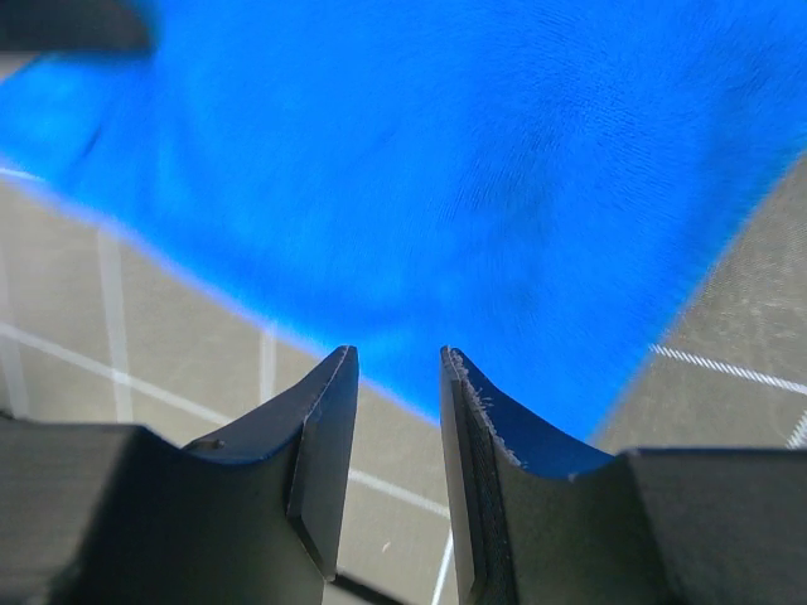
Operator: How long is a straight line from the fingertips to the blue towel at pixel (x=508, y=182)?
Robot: Roughly 7.3 centimeters
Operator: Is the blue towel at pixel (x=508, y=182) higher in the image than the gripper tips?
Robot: Yes
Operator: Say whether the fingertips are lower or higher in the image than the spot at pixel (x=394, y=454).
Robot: Higher
